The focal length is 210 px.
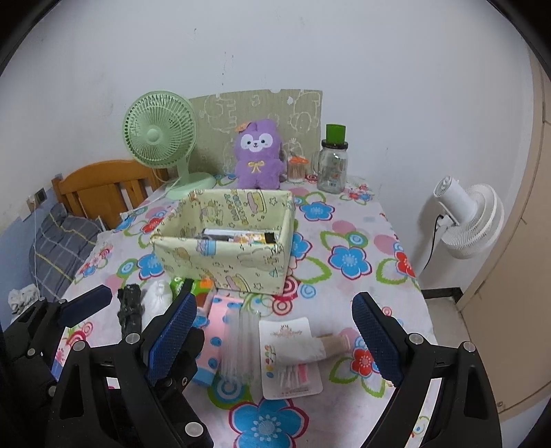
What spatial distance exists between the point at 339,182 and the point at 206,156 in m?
0.455

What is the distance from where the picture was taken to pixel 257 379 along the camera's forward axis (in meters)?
0.208

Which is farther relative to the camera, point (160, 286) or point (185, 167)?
point (185, 167)

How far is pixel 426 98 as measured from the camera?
442mm

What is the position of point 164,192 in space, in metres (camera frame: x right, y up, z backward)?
(-0.358, 0.143, -0.622)

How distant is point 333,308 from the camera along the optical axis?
11.21 inches

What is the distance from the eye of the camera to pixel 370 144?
23.18 inches

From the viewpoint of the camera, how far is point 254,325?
27.0cm

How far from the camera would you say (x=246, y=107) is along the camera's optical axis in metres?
0.566

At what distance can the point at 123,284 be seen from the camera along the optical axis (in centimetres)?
32.4

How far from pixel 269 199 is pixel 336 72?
0.465 meters

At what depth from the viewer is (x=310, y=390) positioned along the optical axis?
0.193 metres

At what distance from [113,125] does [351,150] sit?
92.0cm

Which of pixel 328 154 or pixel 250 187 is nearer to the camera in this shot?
pixel 328 154

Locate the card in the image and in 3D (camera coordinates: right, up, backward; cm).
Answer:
(271, 386), at (-0.2, -17.2, -20.0)

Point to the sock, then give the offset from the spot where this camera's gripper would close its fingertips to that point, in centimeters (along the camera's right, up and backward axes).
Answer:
(215, 331), offset (-7.4, -8.2, -11.2)

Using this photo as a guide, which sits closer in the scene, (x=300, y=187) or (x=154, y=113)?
(x=154, y=113)

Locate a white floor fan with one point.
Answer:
[468,216]

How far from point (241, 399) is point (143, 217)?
1.678 feet

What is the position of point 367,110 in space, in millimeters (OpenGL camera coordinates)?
(290, 386, -522)
